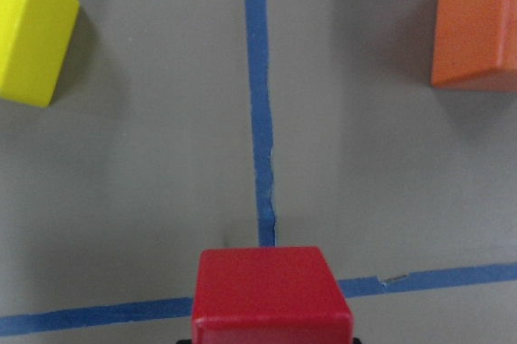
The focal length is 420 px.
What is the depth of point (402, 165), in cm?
20.3
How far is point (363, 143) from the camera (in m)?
0.200
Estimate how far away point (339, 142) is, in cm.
19.9
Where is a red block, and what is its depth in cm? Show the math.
Location: (272, 316)
Opposite edges: (192, 336), (351, 336)
Apparent size = 351 − 192 = 159 px
Actual size ≈ 4.9 cm
Distance = focal length × actual size / apparent size = 420 × 4.9 / 159 = 12.9 cm
